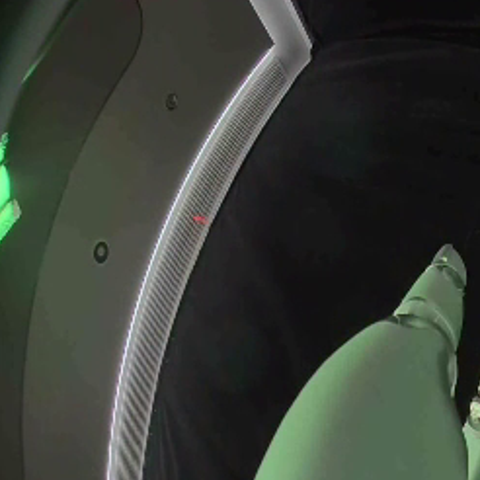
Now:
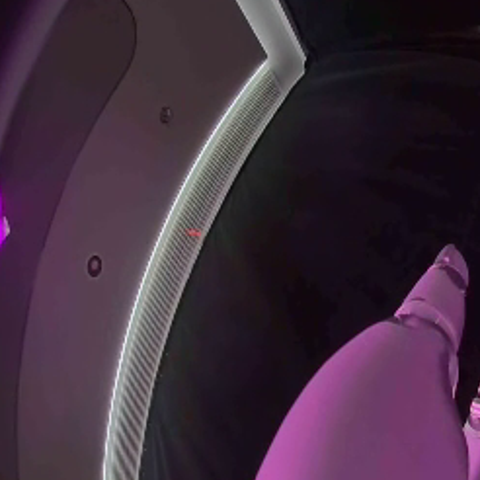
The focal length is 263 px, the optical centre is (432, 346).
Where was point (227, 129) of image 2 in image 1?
[232, 117]
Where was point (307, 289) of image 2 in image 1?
[313, 274]
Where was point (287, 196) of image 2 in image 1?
[293, 182]
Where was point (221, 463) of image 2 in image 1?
[227, 446]
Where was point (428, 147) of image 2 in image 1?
[434, 136]
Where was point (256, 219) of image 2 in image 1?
[262, 206]
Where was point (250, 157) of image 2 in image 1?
[255, 144]
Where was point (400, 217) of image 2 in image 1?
[407, 204]
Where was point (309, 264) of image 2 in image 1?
[315, 250]
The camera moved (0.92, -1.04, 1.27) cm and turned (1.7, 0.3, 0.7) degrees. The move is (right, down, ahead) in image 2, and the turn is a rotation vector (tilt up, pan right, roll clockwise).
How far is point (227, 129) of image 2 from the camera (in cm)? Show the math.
In image 1: (232, 117)
Lens distortion: too large to triangulate
Depth ≈ 81.5 cm
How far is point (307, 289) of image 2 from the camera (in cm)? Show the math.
In image 1: (313, 274)
Lens distortion: too large to triangulate
Depth ≈ 66.3 cm
